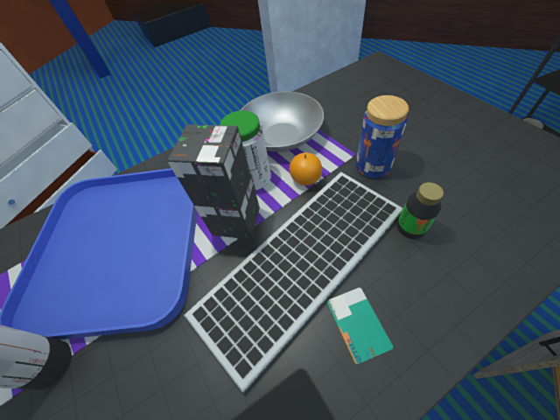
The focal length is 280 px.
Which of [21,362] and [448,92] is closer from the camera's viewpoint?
[21,362]

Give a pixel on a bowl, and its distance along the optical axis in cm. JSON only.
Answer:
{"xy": [286, 119], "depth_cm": 63.1}

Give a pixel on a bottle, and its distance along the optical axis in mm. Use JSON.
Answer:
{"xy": [420, 211], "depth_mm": 385}

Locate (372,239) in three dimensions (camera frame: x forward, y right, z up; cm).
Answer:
(42.9, 14.4, -4.6)

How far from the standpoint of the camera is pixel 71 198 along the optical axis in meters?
0.558

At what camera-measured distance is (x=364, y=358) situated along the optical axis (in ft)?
1.147

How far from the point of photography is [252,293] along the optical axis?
0.396 metres

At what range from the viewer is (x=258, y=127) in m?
0.431

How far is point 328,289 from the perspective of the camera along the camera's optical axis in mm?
391

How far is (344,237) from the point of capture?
433 millimetres

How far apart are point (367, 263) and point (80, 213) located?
538 mm

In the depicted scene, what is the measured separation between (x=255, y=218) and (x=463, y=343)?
34.0 cm

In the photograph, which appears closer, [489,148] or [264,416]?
[264,416]

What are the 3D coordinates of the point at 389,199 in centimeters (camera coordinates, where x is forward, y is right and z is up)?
(48.5, 19.4, 1.8)

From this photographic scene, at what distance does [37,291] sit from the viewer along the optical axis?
444 mm

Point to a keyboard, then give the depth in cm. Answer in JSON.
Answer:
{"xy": [290, 276], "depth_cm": 40.4}

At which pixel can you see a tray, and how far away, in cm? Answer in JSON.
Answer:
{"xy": [108, 259], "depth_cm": 46.6}

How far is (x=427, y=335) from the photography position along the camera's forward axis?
1.175 ft

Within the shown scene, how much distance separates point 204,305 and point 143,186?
29.7cm

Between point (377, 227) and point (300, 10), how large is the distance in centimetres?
155.7

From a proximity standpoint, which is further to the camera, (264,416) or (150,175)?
(150,175)
